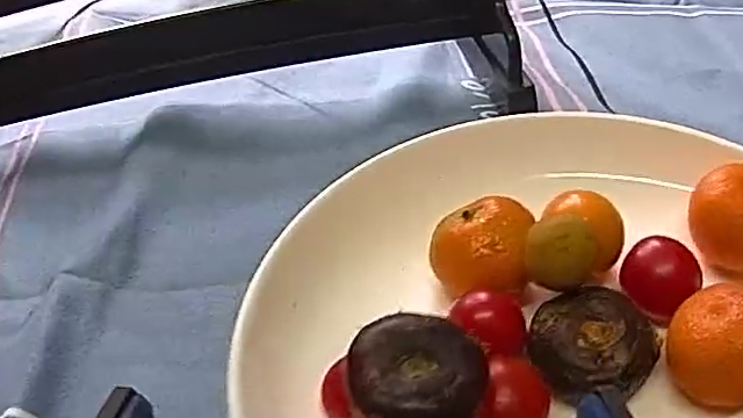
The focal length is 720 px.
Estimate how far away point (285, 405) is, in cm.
23.0
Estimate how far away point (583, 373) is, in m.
0.221
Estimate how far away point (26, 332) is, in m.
0.281
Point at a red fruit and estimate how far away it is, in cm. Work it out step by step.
Position in the image: (491, 317)
Opposite edges: (464, 293), (524, 347)
Size in the image = √((524 - 464)² + (347 - 293)²) = 81 px
Actual size ≈ 2.8 cm
Distance from the camera = focal length · actual size / size in the image = 720 · 2.8 / 81 = 24.9 cm
